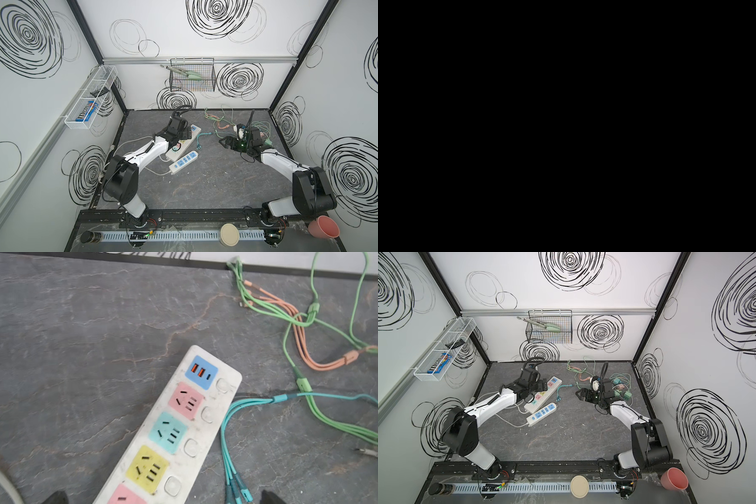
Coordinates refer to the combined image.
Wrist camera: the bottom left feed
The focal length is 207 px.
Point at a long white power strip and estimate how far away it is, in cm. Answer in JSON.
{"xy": [193, 415], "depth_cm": 24.6}
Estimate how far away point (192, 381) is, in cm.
26.1
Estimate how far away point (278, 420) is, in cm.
28.9
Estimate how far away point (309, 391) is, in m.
0.295
